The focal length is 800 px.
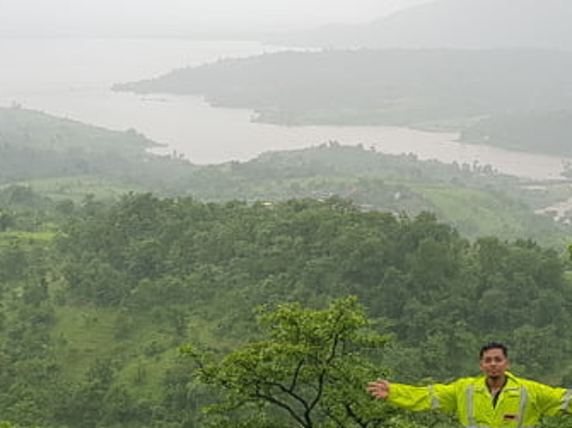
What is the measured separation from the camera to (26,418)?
76.1 meters

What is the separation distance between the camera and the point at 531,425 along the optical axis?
33.2ft

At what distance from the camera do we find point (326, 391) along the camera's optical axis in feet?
69.3

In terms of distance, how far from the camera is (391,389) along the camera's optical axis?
10.1 meters

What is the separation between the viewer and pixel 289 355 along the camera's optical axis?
20486mm

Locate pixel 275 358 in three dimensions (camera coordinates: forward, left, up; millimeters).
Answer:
(20456, 281, -3745)

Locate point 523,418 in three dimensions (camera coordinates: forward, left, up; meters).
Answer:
(10.05, -2.94, -2.56)

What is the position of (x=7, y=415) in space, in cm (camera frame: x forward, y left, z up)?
(7686, 2763, -1998)

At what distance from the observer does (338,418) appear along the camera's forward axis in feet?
70.7

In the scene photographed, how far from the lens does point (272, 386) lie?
2118 cm

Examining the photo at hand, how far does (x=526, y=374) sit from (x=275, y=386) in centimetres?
6369

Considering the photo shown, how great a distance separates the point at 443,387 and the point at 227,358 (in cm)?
1074

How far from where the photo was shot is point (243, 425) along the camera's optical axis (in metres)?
20.5

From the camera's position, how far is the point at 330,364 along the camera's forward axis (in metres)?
20.7
